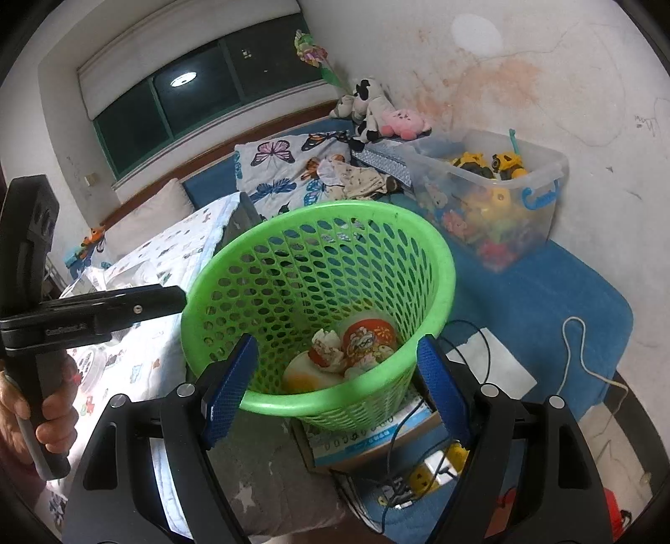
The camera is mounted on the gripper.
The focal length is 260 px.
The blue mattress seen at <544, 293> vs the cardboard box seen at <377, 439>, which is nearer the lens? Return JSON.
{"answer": "cardboard box"}

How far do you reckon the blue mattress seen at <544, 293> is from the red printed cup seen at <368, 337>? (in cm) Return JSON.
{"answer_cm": 44.8}

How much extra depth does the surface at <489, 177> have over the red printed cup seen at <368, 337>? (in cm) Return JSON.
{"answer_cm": 18.0}

